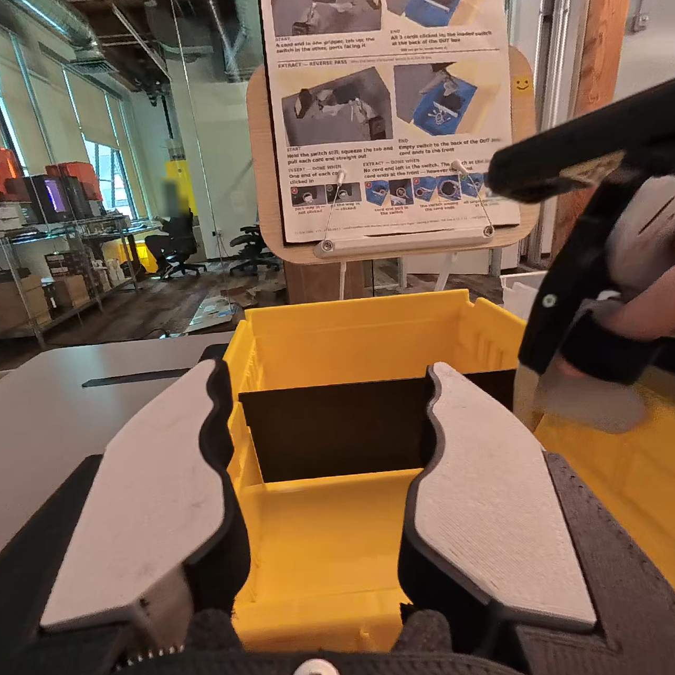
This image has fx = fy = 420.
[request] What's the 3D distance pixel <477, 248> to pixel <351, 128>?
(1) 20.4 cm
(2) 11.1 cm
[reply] 1
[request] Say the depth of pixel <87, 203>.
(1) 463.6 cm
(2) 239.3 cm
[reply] 1
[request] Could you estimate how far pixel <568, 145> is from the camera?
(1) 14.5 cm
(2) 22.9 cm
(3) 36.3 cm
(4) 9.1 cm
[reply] 2
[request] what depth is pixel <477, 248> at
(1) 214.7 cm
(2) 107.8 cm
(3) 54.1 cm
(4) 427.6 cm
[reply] 3
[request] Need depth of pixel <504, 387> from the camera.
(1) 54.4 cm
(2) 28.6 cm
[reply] 2
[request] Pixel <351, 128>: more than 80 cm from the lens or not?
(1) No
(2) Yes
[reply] 1
